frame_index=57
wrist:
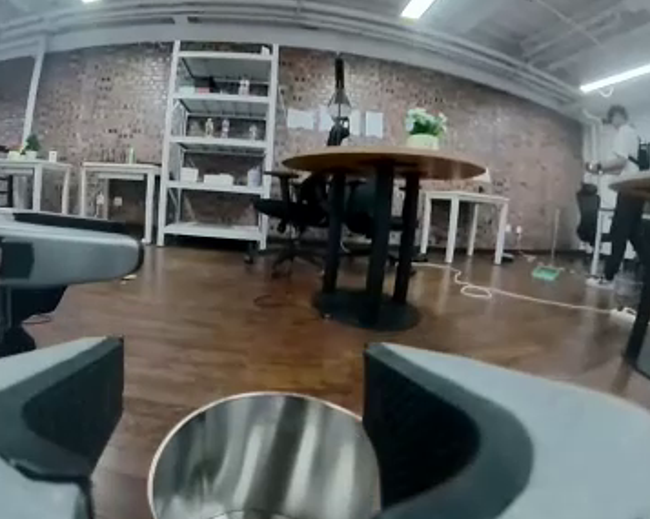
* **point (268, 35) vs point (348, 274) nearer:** Point (348, 274)
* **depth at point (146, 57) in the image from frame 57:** 2.17 metres
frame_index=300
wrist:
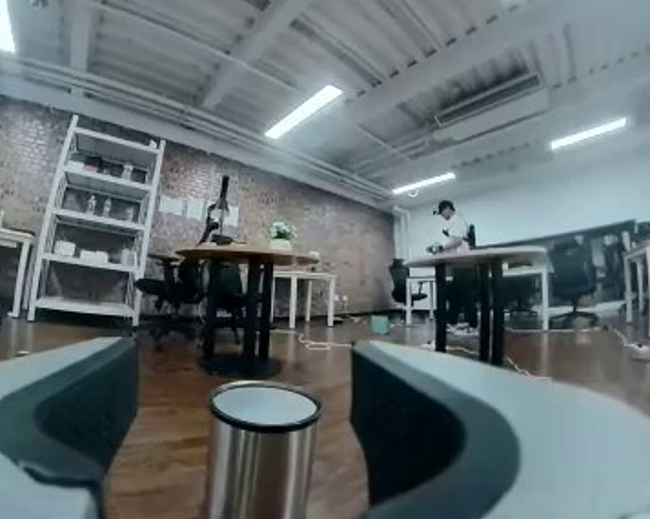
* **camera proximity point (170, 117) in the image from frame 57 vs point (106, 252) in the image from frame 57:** Point (106, 252) in the image from frame 57
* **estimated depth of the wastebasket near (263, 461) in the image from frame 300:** 0.48 metres
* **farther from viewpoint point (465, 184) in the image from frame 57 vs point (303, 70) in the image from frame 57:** Point (465, 184) in the image from frame 57
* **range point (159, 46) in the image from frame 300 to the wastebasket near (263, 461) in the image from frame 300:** 3.48 metres
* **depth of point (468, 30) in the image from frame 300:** 2.28 metres
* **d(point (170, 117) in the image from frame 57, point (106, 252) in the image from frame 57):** 2.46 metres
